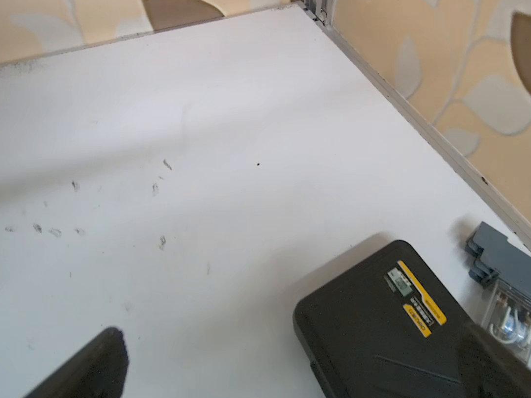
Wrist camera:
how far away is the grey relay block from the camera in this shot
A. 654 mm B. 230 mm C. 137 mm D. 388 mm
B
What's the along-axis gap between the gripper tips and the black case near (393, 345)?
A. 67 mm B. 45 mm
A
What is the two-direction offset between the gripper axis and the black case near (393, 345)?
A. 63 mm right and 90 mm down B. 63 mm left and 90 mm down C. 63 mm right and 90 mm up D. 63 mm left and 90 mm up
A
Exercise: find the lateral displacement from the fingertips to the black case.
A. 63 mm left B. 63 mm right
B
